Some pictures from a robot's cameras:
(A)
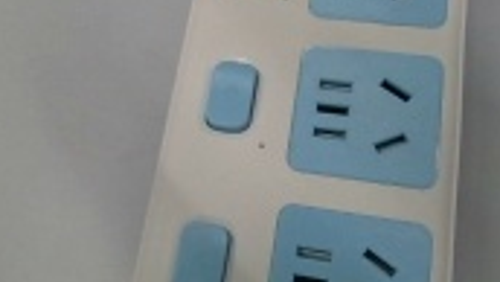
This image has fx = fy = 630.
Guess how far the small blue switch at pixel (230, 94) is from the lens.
6.3 inches.
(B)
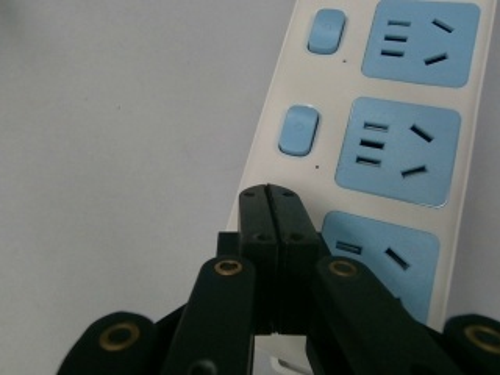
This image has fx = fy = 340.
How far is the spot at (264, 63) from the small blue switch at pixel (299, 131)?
2.4 inches.
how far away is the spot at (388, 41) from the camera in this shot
4.9 inches.
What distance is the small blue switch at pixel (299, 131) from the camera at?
4.7 inches.
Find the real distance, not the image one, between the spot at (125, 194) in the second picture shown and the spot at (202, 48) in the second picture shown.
3.3 inches.
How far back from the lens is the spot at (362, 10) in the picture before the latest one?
6.6 inches.
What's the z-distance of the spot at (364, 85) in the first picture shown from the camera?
6.3 inches.
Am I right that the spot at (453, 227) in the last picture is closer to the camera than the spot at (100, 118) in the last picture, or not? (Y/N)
Y.
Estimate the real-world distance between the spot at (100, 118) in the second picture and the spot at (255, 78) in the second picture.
3.3 inches.
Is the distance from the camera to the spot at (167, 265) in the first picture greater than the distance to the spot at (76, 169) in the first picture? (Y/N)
N.
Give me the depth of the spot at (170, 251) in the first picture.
5.9 inches.
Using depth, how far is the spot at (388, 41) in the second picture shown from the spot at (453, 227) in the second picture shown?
2.7 inches.
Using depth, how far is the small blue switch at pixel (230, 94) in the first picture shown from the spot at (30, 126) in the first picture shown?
2.9 inches.
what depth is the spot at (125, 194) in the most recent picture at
6.3 inches.
